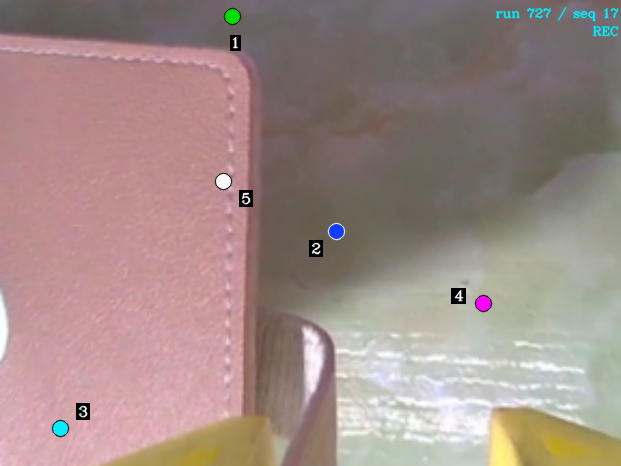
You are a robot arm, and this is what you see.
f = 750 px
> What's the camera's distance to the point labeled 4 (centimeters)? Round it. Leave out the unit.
15
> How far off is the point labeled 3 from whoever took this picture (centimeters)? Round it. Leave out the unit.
15
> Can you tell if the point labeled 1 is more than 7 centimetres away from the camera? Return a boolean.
True
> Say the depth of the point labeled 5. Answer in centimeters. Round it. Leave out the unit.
13
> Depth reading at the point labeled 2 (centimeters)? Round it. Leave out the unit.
15
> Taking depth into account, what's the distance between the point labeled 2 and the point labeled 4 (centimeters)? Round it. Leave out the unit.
3
